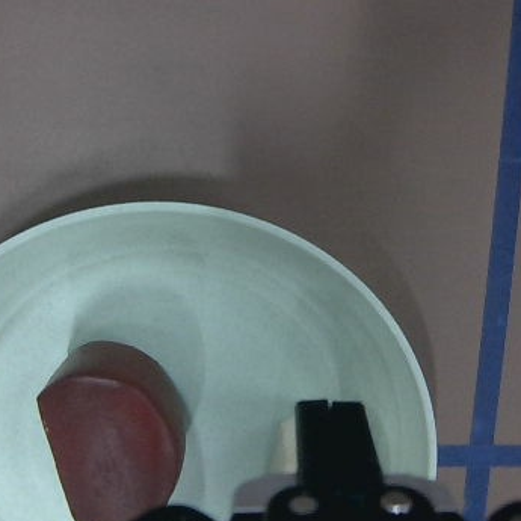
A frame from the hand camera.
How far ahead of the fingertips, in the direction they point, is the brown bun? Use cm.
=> 6.8
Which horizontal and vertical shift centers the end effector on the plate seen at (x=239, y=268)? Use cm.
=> 2.6 left; 2.0 up
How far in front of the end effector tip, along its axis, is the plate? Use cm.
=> 10.1
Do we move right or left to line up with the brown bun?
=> left
